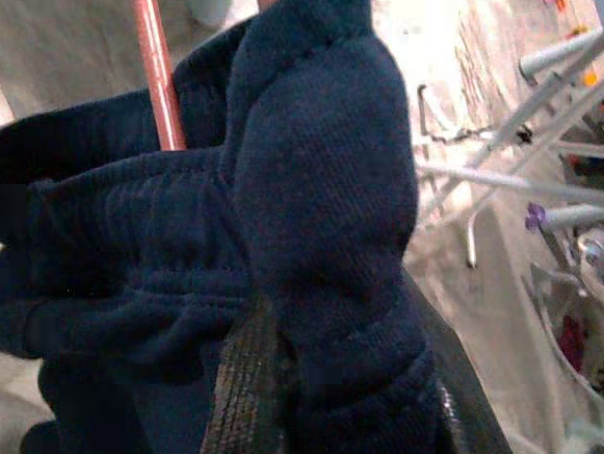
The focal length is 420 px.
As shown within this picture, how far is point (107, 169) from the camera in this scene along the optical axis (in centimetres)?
10.6

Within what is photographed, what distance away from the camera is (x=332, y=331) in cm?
5.7

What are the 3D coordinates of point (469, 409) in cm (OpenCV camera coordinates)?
(2.4, 2.6, 6.2)

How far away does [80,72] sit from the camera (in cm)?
80.7

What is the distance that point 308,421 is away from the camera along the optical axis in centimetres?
5.7

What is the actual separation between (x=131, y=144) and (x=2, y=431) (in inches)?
30.19

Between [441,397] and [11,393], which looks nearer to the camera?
[441,397]

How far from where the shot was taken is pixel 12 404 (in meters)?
0.667

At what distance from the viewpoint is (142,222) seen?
0.100 meters

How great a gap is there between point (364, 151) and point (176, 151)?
5.5cm

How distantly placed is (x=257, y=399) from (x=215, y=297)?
0.036 meters

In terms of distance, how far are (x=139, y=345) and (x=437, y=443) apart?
7.4 centimetres

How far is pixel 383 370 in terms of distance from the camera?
0.056 metres

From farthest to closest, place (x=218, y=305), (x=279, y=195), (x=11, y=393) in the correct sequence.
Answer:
1. (x=11, y=393)
2. (x=218, y=305)
3. (x=279, y=195)

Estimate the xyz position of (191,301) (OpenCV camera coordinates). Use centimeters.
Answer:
(-2.5, 1.6, 9.3)

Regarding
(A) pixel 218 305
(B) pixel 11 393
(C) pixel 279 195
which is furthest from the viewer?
(B) pixel 11 393

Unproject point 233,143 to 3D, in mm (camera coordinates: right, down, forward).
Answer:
(-11, -13, 66)

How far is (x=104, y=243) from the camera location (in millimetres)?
112

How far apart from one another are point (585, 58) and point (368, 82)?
2.794ft

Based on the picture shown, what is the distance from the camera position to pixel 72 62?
802 mm

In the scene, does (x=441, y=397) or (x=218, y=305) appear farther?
(x=218, y=305)

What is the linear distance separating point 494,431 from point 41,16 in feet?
3.255

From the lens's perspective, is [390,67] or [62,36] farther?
[62,36]
